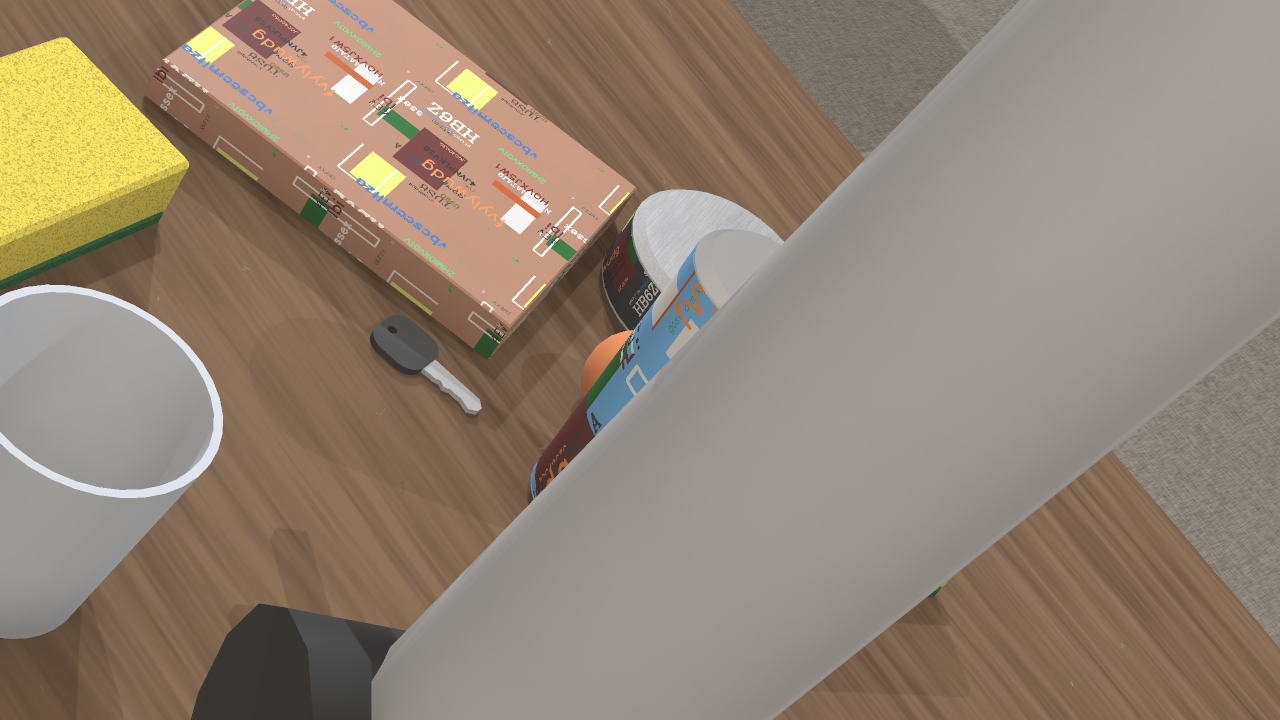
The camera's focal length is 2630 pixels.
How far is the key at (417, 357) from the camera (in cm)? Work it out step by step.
Real size: about 5.1 cm
Endpoints: (380, 323), (478, 411)
Size in pixels = sqrt((478 - 380)^2 + (411 - 323)^2) = 132 px
Distance = focal length * real size / size in pixels = 2630 * 5.1 / 132 = 101.6 cm
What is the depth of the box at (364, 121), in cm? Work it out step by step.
Real size: about 17.1 cm
Endpoints: (225, 14), (563, 274)
Size in pixels = sqrt((563 - 225)^2 + (274 - 14)^2) = 426 px
Distance = focal length * real size / size in pixels = 2630 * 17.1 / 426 = 105.6 cm
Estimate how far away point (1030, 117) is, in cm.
47.5
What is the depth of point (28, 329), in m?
0.811
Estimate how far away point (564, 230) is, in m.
1.070
